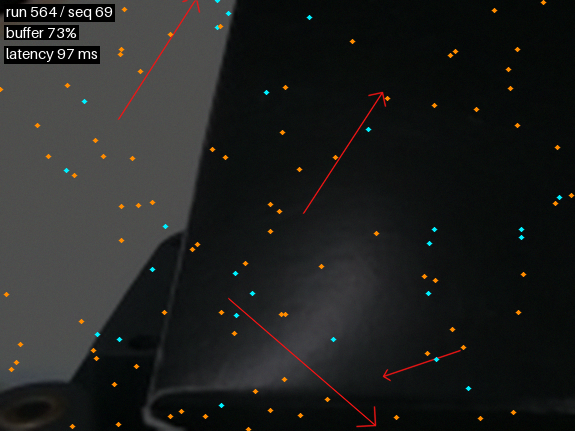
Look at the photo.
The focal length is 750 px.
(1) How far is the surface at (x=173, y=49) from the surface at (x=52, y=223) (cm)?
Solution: 20.2 centimeters
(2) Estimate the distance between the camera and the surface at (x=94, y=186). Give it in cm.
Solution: 44.0 centimeters
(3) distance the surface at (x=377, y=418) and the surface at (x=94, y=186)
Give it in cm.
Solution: 40.0 centimeters
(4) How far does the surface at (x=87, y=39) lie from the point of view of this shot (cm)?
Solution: 57.5 centimeters
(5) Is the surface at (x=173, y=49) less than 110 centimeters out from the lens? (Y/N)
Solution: Y
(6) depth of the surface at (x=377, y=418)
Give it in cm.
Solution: 5.9 centimeters
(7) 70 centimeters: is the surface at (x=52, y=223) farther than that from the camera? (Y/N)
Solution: N
